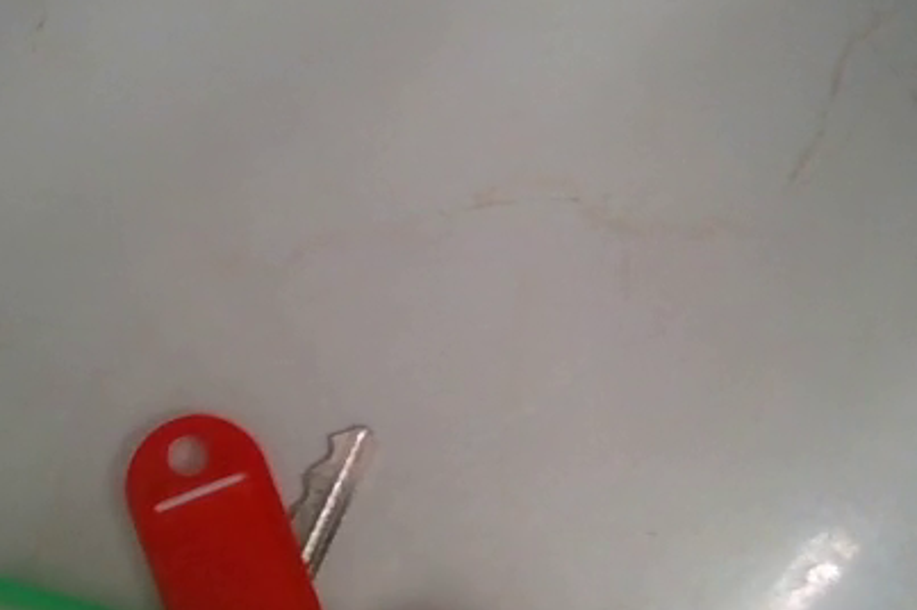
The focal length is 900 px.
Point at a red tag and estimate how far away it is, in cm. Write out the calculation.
Location: (208, 513)
Edges: (158, 585), (293, 536)
Apparent size = √((293 − 158)² + (585 − 536)²) = 144 px
True size ≈ 2.1 cm
Distance = focal length × true size / apparent size = 900 × 2.1 / 144 = 13.1 cm
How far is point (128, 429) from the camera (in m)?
0.14
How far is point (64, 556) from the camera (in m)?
0.14
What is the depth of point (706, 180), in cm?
16.9
